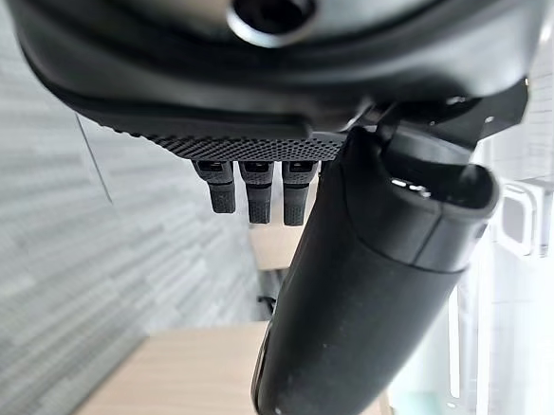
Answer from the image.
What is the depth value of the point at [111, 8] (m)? 0.043 m.
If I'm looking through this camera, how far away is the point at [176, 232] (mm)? 1289 mm.
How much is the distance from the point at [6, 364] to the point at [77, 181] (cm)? 48.6 cm.
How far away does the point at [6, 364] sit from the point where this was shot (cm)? 61.6 cm.
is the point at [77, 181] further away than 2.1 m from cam No.
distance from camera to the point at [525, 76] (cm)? 5.1 cm.
